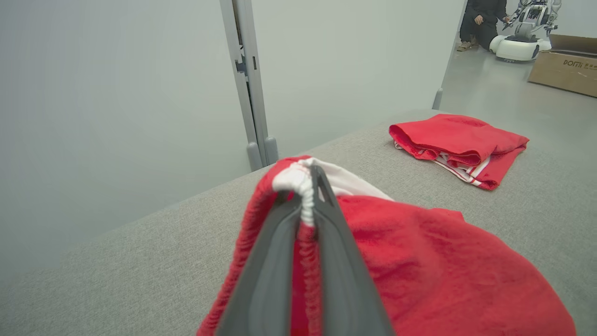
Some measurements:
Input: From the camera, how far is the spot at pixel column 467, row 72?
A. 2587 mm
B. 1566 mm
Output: A
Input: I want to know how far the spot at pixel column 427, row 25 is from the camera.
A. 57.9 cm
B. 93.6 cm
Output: B
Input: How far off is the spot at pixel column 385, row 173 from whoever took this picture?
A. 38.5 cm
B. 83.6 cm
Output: A
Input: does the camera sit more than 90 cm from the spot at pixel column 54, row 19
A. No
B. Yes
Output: A
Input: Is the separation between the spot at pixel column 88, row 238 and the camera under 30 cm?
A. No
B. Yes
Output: A
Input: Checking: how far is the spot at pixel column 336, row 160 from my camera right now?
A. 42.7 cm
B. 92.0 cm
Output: A
